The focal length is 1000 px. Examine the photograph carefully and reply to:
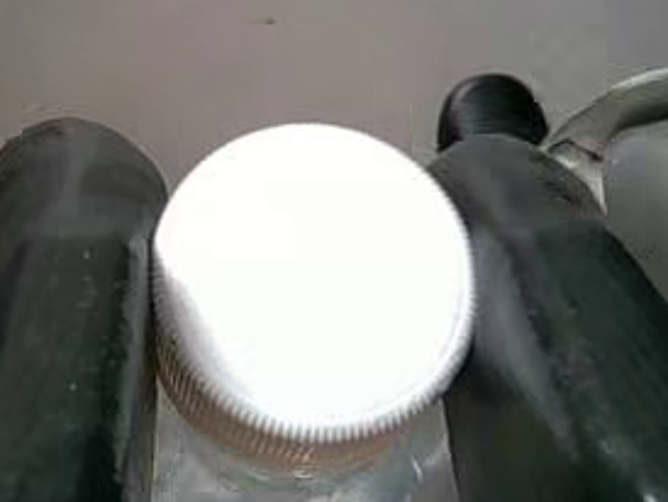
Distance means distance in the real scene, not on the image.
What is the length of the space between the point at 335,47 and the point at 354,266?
1.955ft

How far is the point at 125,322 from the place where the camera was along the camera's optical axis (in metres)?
0.069

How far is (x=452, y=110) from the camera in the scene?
649 millimetres

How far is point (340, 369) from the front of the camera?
80 millimetres

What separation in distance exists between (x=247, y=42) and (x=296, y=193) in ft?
1.968

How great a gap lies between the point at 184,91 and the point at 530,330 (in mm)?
629

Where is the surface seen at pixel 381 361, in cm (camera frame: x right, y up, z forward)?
(0.4, -0.9, 8.0)

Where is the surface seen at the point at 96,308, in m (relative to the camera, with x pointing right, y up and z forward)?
(-0.016, -0.004, 0.067)

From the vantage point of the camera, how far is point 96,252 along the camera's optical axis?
0.073 m

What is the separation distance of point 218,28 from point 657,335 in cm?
62.7

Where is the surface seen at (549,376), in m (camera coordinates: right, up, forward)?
(0.014, -0.008, 0.069)

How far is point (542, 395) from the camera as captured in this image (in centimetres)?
6.9

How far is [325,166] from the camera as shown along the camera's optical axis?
8.8 cm

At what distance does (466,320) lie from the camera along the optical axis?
0.083 meters

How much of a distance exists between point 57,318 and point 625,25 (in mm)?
632

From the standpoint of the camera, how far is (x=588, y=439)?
0.065m

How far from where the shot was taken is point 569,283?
0.074 meters
